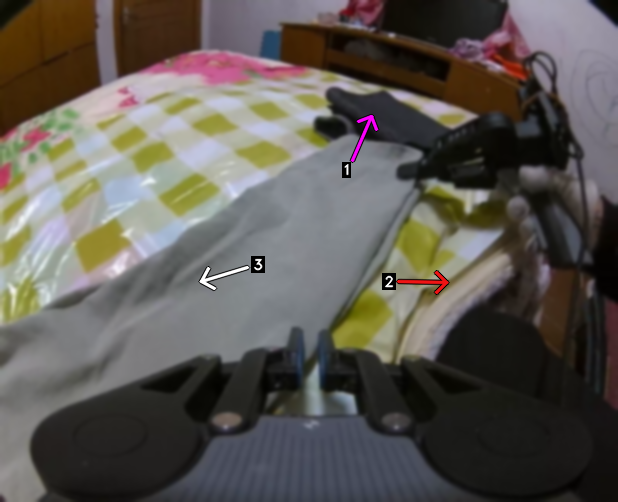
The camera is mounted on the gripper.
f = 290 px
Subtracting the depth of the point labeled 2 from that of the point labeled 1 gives six inches.
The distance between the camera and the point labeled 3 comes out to nine inches.
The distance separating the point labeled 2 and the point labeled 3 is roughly eight inches.
